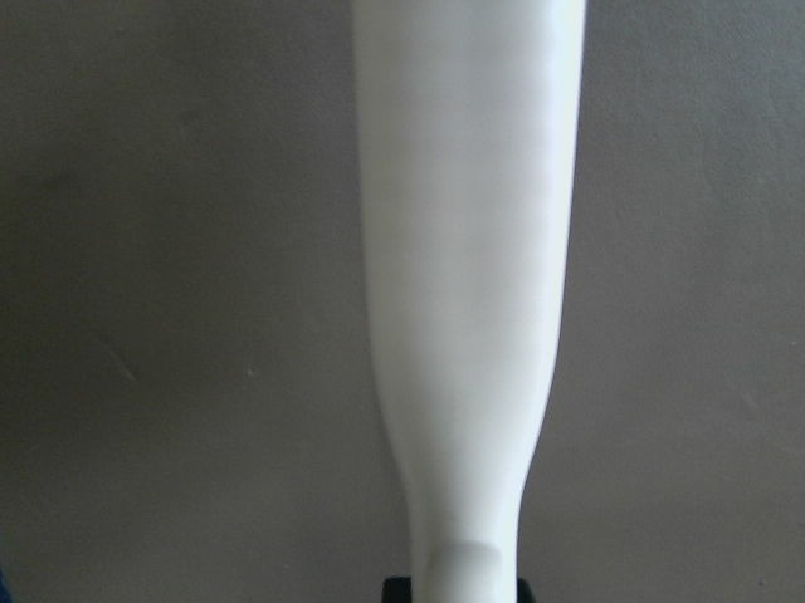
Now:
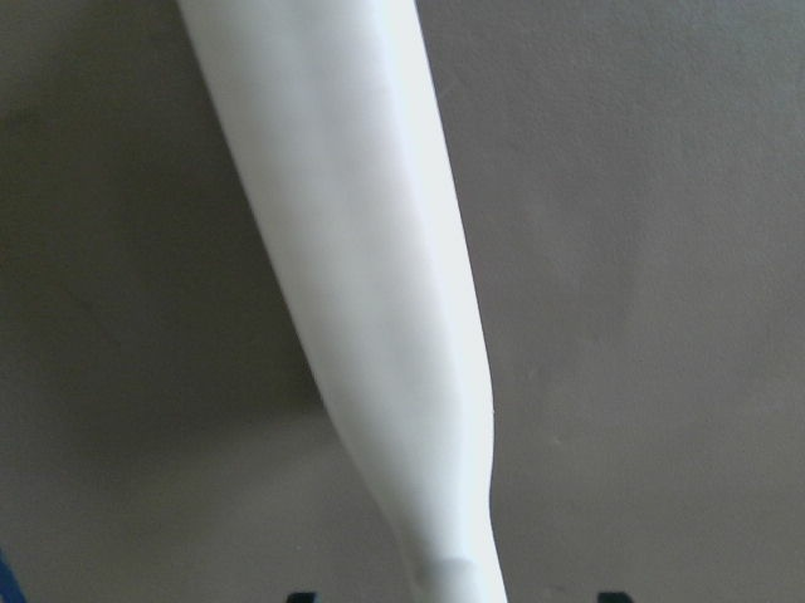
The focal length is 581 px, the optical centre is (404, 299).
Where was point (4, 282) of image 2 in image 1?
[29, 319]
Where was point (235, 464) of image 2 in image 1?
[230, 487]
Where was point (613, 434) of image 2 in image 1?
[568, 455]
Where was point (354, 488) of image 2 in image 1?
[338, 508]
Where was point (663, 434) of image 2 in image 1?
[611, 454]
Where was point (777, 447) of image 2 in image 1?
[710, 466]
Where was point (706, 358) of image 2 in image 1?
[644, 386]
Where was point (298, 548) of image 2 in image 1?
[285, 567]
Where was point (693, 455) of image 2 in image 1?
[638, 473]
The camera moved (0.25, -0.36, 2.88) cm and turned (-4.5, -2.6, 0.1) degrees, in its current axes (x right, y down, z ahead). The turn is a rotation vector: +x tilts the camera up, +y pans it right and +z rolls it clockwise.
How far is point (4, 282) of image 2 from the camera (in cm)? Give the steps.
Match in image 1: (29, 319)
Lens distortion: small
With the camera's turn undone = (29, 319) rotated by (4.5, 2.6, -0.1) degrees = (65, 274)
Shift in x = 65 − 4 = 61 px
Pixels from centre = 65 − 404 = -339 px
Depth = (focal length × move right − pixels from centre × move ahead) ÷ shift = (581 × 0.25 − (-339) × 2.88) ÷ 61 = (145.25 − (-976.32)) ÷ 61 = 1121.57 ÷ 61 = 18.4 cm
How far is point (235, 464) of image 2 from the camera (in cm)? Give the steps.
Match in image 1: (230, 487)
Lens distortion: small
With the camera's turn undone = (230, 487) rotated by (4.5, 2.6, -0.1) degrees = (262, 436)
Shift in y = 436 − 464 = -28 px
Pixels from centre = 436 − 299 = 137 px
Depth = (focal length × move down − pixels from centre × move ahead) ÷ shift = (581 × (-0.36) − 137 × 2.88) ÷ (-28) = (-209.16 − 394.56) ÷ (-28) = -603.72 ÷ (-28) = 21.6 cm
